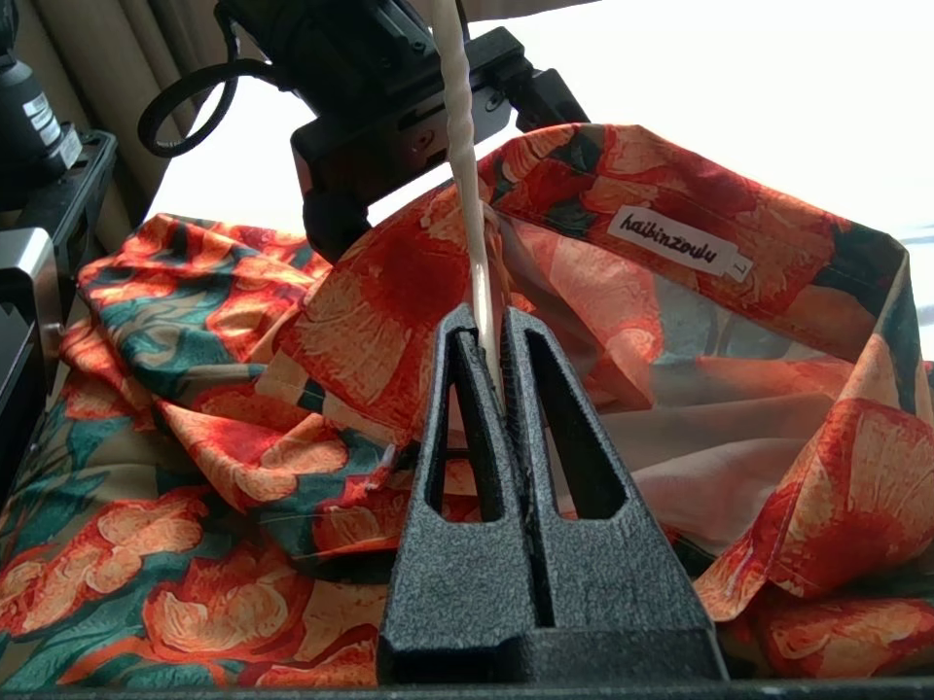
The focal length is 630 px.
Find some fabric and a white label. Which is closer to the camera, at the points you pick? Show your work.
Fabric: at (850, 482), depth ≈ 19.8 cm
White label: at (695, 249), depth ≈ 23.4 cm
Compare the depths: 19.8 < 23.4
Closer: fabric
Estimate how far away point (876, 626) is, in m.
0.195
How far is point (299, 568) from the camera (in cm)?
24.2
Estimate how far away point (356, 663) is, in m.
0.220
